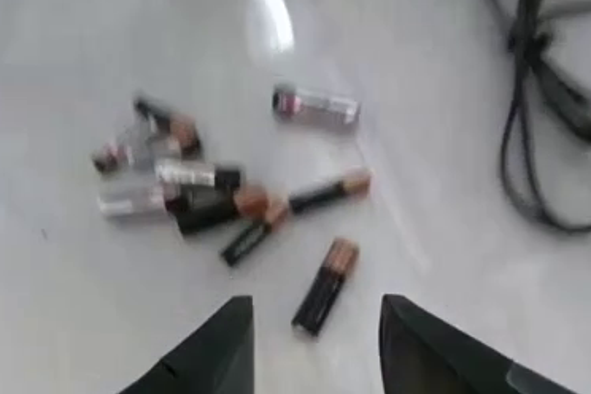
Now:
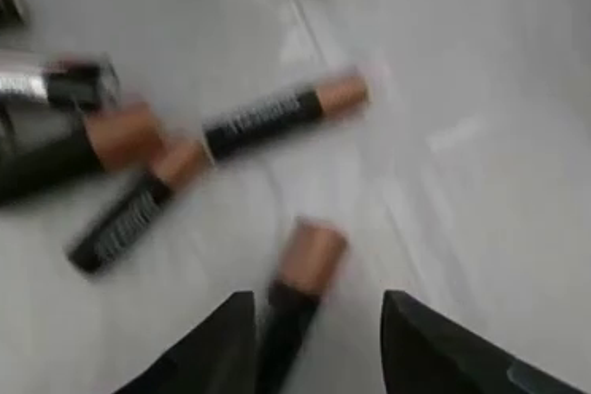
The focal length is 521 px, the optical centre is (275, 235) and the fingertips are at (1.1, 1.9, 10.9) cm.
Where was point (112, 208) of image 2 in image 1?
[242, 234]
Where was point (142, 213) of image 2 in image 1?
[257, 236]
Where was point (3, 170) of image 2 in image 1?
[191, 216]
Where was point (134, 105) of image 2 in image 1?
[256, 187]
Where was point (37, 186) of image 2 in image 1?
[207, 224]
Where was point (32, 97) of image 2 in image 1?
[208, 184]
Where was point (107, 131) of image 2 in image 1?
[244, 197]
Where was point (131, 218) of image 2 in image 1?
[252, 238]
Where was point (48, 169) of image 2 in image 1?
[213, 216]
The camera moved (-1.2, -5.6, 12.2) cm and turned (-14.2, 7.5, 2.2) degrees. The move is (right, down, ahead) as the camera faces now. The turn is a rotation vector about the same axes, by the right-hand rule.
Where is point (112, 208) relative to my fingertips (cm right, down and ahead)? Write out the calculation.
Match in image 1: (242, 234)
Lens distortion: small
Corrected for the turn = (242, 234) rotated by (14.2, -7.5, -2.2) degrees = (167, 103)
Shift in y = 103 - 208 = -105 px
Pixels from centre = 103 - 235 = -132 px
Depth = (focal length × move down - pixels from centre × move ahead) / shift = (521 × (-5.6) - (-132) × 12.2) / (-105) = (-2917.6 - (-1610.4)) / (-105) = -1307.2 / (-105) = 12.4 cm
Right of the camera = (x - centre x) × depth / focal length = (112 - 275) × 12.4 / 521 = -3.9 cm
Down from the camera = (y - centre y) × depth / focal length = (208 - 235) × 12.4 / 521 = -0.6 cm
From the fingertips = (right, down, depth) - fingertips = (-3.9, -0.6, 12.4) - (1.1, 1.9, 10.9) = (-5.0, -2.5, 1.5) cm
Would closing now pinch that exact spot? no
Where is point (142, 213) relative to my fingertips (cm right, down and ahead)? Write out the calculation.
Match in image 1: (257, 236)
Lens distortion: small
Corrected for the turn = (257, 236) rotated by (14.2, -7.5, -2.2) degrees = (184, 105)
Shift in y = 105 - 213 = -108 px
Pixels from centre = 105 - 235 = -130 px
Depth = (focal length × move down - pixels from centre × move ahead) / shift = (521 × (-5.6) - (-130) × 12.2) / (-108) = (-2917.6 - (-1586)) / (-108) = -1331.6 / (-108) = 12.3 cm
Right of the camera = (x - centre x) × depth / focal length = (142 - 275) × 12.3 / 521 = -3.1 cm
Down from the camera = (y - centre y) × depth / focal length = (213 - 235) × 12.3 / 521 = -0.5 cm
From the fingertips = (right, down, depth) - fingertips = (-3.1, -0.5, 12.3) - (1.1, 1.9, 10.9) = (-4.2, -2.4, 1.4) cm
Would closing now pinch that exact spot? no
